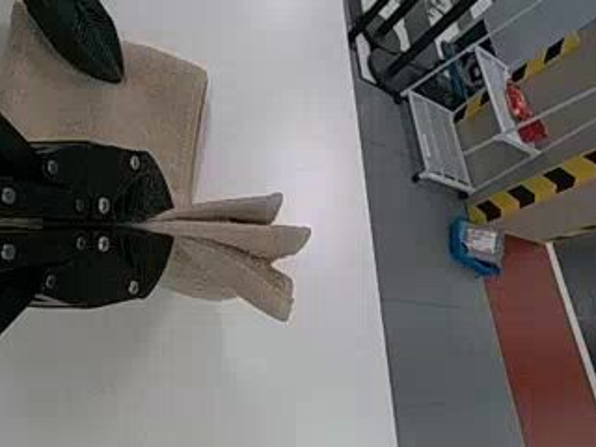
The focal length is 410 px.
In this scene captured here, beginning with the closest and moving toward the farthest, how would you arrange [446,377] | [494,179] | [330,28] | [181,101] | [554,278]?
[181,101]
[330,28]
[446,377]
[494,179]
[554,278]

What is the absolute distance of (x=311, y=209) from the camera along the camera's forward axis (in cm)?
47.8

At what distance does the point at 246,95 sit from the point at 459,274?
1.780 metres

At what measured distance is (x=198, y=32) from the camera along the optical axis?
1.584 ft

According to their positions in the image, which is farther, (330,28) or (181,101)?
(330,28)

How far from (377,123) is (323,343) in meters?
1.819

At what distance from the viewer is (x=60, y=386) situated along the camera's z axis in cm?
28.8

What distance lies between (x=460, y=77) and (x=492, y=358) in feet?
5.455

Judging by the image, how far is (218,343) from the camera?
1.179 feet

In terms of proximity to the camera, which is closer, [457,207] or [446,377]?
[446,377]

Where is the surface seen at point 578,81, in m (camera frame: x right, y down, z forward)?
(1.331, -0.677, 1.864)

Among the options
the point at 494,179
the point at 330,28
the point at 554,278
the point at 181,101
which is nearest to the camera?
the point at 181,101

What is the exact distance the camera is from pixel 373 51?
2.303m

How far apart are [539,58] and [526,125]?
0.519 meters

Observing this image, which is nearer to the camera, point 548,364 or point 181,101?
point 181,101

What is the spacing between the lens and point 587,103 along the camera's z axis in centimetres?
177.0

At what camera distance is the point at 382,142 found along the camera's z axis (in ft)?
6.700

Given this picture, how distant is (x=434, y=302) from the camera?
1.801m

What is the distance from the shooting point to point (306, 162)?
501mm

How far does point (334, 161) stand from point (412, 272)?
1.375m

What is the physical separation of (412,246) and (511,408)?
874 mm

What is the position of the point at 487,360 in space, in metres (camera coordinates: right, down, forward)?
(0.883, 0.640, 1.858)

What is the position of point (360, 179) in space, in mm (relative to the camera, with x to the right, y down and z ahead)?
(84, -59, 544)
